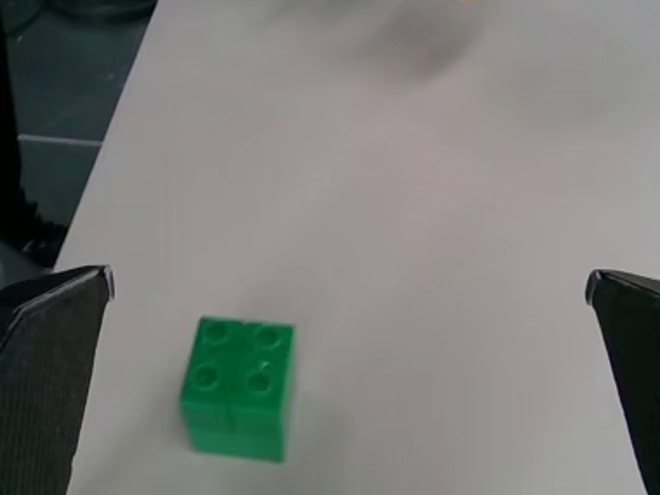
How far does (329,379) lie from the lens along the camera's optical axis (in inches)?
9.57

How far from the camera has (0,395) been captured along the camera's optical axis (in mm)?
65

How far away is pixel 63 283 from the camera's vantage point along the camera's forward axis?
0.09 meters

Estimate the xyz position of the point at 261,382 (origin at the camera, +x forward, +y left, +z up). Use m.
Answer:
(0.202, 0.020, -0.040)

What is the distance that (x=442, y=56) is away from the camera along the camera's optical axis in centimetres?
35.7

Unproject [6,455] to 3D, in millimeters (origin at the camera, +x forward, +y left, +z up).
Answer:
(66, 32, -20)

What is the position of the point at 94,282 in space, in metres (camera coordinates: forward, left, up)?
(0.093, 0.032, -0.005)

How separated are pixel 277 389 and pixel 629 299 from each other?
12.9 cm

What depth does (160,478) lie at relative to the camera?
219mm

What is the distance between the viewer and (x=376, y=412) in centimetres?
23.4

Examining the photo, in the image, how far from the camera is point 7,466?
6.6cm

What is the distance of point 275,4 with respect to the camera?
0.39 meters

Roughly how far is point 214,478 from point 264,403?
4.0 cm

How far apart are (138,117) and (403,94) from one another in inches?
5.21

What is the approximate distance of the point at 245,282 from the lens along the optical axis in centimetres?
26.9
